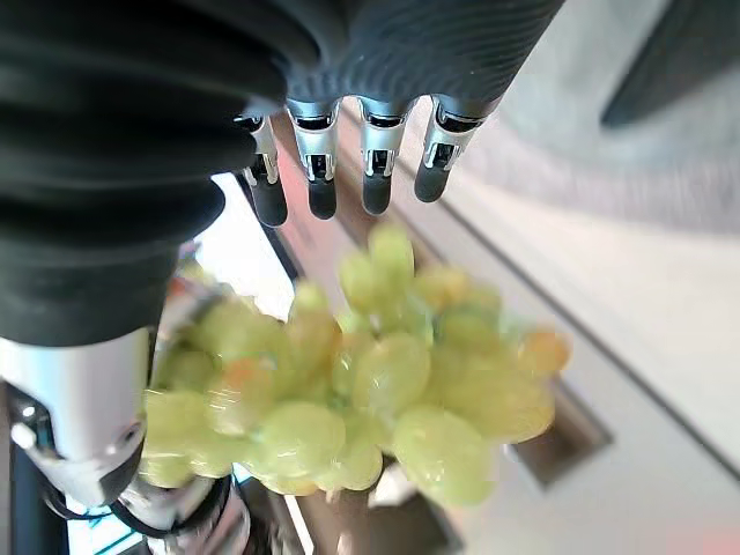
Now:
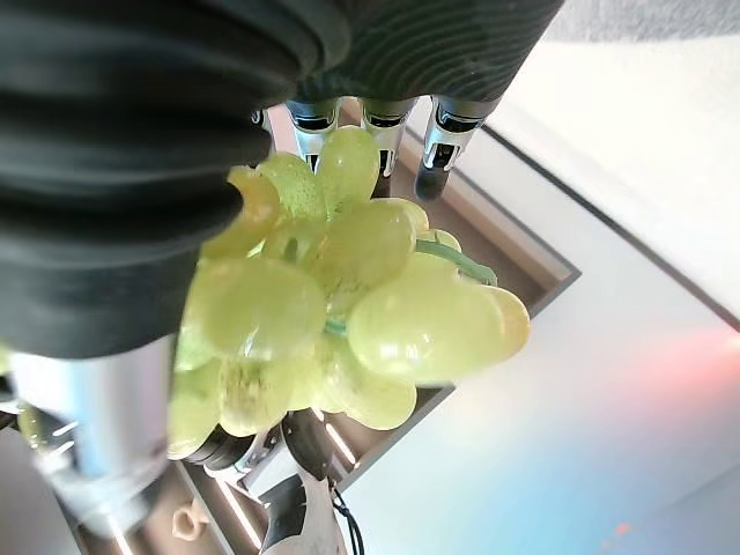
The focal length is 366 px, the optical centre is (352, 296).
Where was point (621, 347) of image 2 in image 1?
[655, 529]
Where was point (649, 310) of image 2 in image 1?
[686, 491]
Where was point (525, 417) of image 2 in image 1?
out of view
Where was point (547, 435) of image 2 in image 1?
out of view
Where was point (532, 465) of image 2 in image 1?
out of view
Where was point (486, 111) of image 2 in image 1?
on the gripper
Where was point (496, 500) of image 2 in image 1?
out of view
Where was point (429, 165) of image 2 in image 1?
on the gripper
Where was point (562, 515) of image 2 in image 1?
out of view
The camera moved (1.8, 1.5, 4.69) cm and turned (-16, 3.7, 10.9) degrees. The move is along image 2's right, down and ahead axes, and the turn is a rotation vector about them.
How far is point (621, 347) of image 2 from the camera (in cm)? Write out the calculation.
Match in image 1: (655, 529)
Lens distortion: small
Without the rotation = (655, 529) rotated by (16, -3.7, -10.9) degrees = (614, 350)
Disparity in x = 614 - 621 = -7 px, too small to triangulate
Estimated depth: about 118.2 cm
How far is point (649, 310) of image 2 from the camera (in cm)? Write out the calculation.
Match in image 1: (686, 491)
Lens distortion: small
Without the rotation = (686, 491) rotated by (16, -3.7, -10.9) degrees = (640, 314)
Disparity in x = 640 - 649 = -9 px, too small to triangulate
Estimated depth: about 120.6 cm
